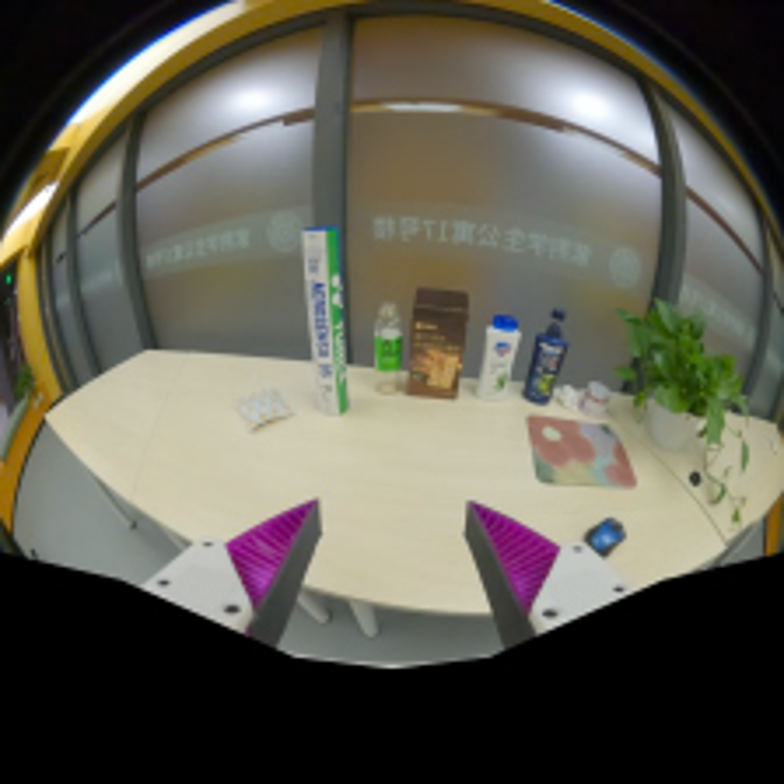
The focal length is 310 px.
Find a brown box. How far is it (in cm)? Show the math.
Position in the image: (439, 341)
Edge pixels: (412, 340), (464, 346)
Apparent size = √((464 − 412)² + (346 − 340)²) = 52 px
Real size ≈ 11.3 cm
Depth = focal length × real size / apparent size = 310 × 11.3 / 52 = 67.4 cm
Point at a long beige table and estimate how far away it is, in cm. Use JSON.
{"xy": [351, 456], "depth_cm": 56.5}
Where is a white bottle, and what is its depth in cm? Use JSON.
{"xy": [502, 355], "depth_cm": 64.6}
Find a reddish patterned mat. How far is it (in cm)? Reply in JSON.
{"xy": [579, 449], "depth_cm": 56.4}
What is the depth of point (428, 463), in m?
0.550
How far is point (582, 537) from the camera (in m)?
0.393
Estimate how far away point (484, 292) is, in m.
0.771
